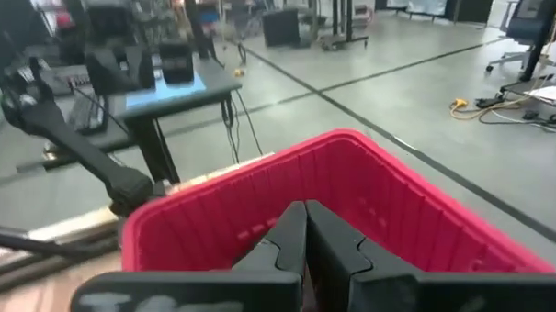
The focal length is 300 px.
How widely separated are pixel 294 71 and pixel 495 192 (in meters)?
2.85

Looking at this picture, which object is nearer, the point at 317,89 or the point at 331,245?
the point at 331,245

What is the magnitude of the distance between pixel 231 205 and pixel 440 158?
6.815ft

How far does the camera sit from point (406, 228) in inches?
19.28

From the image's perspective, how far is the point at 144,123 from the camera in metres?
1.07

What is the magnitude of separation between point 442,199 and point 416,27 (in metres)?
5.73

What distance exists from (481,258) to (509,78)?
3.64 m

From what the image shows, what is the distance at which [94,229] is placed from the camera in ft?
2.41

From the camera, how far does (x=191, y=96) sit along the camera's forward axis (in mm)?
1074

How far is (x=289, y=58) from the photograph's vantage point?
4.56m

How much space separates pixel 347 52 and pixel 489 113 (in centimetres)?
236.3

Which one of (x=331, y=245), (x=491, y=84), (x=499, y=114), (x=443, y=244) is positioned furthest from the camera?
(x=491, y=84)

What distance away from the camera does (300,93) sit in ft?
11.26

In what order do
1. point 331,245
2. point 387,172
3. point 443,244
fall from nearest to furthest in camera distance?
point 331,245, point 443,244, point 387,172

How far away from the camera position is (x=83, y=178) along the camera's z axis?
2.49 metres

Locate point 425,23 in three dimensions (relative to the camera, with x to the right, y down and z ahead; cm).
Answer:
(264.0, -237.0, 533.8)

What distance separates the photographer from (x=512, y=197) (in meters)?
1.78

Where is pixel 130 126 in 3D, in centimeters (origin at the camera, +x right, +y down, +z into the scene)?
(-51.4, -10.4, 103.4)

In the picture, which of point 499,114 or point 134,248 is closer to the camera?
point 134,248

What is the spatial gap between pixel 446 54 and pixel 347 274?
185.34 inches

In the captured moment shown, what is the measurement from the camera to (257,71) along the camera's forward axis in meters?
4.24

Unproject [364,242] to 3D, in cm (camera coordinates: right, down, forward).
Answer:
(2.1, 2.1, 7.2)

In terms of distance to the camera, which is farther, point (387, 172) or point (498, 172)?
point (498, 172)
